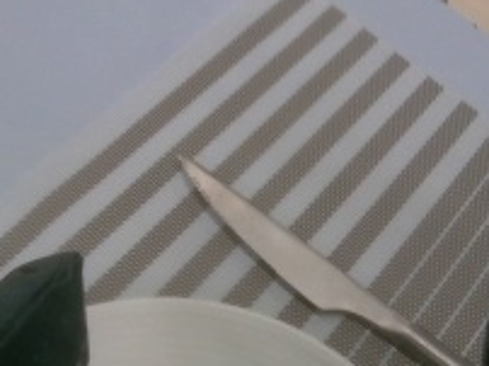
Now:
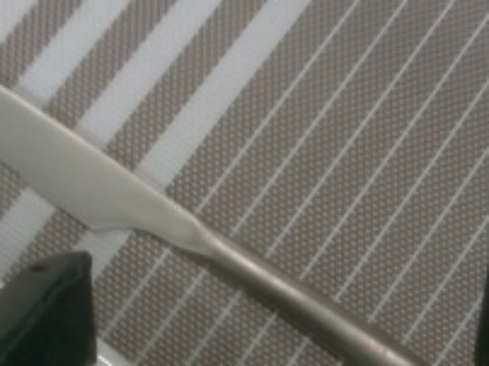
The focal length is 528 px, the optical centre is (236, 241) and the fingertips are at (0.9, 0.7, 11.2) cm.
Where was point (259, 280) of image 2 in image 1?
[432, 355]
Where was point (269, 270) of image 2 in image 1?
[439, 348]
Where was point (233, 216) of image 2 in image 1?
[411, 312]
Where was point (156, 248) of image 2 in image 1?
[360, 329]
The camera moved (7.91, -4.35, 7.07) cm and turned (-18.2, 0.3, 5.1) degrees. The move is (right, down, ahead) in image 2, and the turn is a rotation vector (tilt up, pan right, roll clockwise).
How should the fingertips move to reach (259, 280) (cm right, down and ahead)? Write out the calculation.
Same point in image 1: (432, 355)
Lens distortion: small
Without the rotation = (432, 355) rotated by (18.2, -0.3, -5.1) degrees = (428, 168)
Disparity in x = 428 − 259 = 169 px
Pixels from centre = 428 − 236 = 192 px
Depth = (focal length × move right − pixels from centre × move ahead) ÷ disparity = (528 × 7.91 − 192 × 7.07) ÷ 169 = (4176.48 − 1357.44) ÷ 169 = 2819.04 ÷ 169 = 16.7 cm
Right of the camera = (x − centre x) × depth ÷ focal length = (259 − 236) × 16.7 ÷ 528 = 0.7 cm
Down from the camera = (y − centre y) × depth ÷ focal length = (280 − 241) × 16.7 ÷ 528 = 1.2 cm
Offset = (right, down, depth) − fingertips = (0.7, 1.2, 16.7) − (0.9, 0.7, 11.2) = (-0.2, 0.5, 5.5) cm
Is that point where the fingertips would close? no
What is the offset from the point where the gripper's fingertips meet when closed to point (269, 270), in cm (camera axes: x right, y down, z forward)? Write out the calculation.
Same point in image 1: (439, 348)
Lens distortion: small
Without the rotation = (439, 348) rotated by (18.2, -0.3, -5.1) degrees = (435, 161)
Disparity in x = 435 − 269 = 166 px
Pixels from centre = 435 − 236 = 199 px
Depth = (focal length × move right − pixels from centre × move ahead) ÷ disparity = (528 × 7.91 − 199 × 7.07) ÷ 166 = (4176.48 − 1406.93) ÷ 166 = 2769.55 ÷ 166 = 16.7 cm
Right of the camera = (x − centre x) × depth ÷ focal length = (269 − 236) × 16.7 ÷ 528 = 1.0 cm
Down from the camera = (y − centre y) × depth ÷ focal length = (270 − 241) × 16.7 ÷ 528 = 0.9 cm
Offset = (right, down, depth) − fingertips = (1.0, 0.9, 16.7) − (0.9, 0.7, 11.2) = (0.1, 0.2, 5.5) cm
Is that point where the fingertips would close? no
